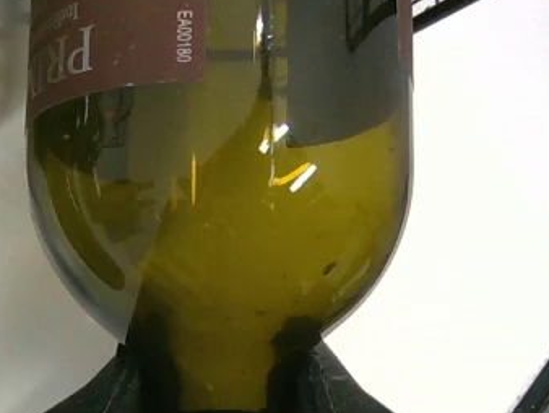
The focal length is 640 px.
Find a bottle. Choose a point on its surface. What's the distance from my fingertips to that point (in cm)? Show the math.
Where the fingertips would meet: pixel (232, 353), depth ≈ 14.9 cm
Bottle: pixel (220, 54), depth ≈ 10.1 cm
Forward = object depth − fingertip depth = 10.1 − 14.9 = -4.8 cm
Right of the fingertips ≈ 0.0 cm
Down from the fingertips ≈ -5.4 cm
Total distance = √(forward² + right² + down²) = √((-4.8)² + 0.0² + (-5.4)²) = 7.2 cm
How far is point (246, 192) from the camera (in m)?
0.10
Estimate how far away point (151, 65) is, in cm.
10.2
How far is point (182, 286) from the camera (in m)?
0.11
